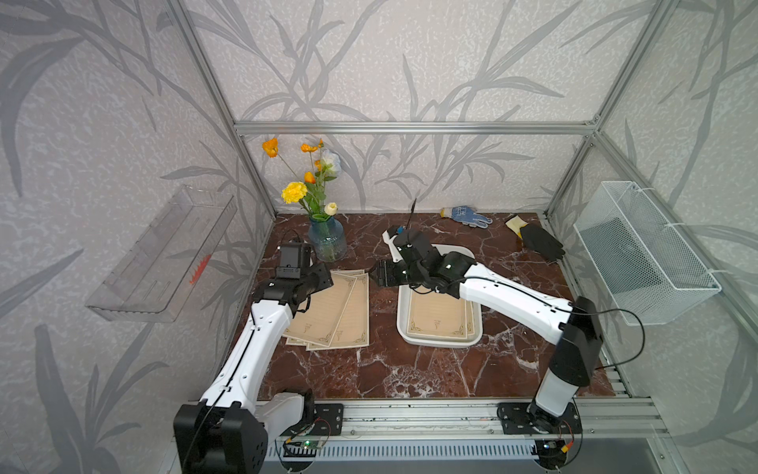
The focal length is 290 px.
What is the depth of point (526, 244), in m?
1.112
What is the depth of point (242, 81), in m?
0.861
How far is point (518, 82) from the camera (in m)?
0.873
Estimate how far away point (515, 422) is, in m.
0.743
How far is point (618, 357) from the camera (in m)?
0.901
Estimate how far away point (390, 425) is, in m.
0.750
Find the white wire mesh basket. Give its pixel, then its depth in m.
(667, 284), 0.598 m
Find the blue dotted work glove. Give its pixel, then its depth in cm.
(461, 214), 120.3 cm
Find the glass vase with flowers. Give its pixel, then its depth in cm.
(328, 240), 100.0 cm
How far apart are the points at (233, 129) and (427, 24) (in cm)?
66.9
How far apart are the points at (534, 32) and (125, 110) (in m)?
0.992
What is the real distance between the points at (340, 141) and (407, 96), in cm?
27.8
